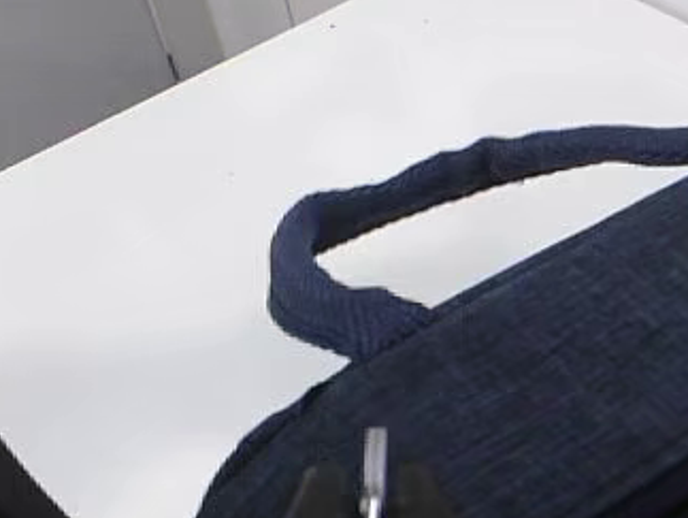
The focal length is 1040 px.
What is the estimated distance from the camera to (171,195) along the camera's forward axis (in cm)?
60.0

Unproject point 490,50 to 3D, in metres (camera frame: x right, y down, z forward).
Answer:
(0.090, -0.127, 0.646)

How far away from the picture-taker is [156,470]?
0.456 metres

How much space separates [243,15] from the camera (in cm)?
121.8

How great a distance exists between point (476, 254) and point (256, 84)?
0.222 meters

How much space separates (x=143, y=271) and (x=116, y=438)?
11.0 centimetres

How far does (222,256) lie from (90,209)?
10.0 centimetres

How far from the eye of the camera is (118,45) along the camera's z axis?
1.317 m

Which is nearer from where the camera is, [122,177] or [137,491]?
[137,491]

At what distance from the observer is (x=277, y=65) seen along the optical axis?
68.0 cm

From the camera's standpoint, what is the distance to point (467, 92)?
61.7 centimetres

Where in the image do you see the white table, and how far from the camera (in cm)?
(118, 209), 60.0 cm

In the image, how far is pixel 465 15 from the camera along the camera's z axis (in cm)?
68.1

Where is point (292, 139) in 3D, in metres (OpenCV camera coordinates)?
(-0.030, -0.069, 0.616)

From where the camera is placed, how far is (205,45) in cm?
135.3

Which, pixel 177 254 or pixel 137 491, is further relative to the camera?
pixel 177 254

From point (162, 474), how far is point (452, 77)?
12.00 inches
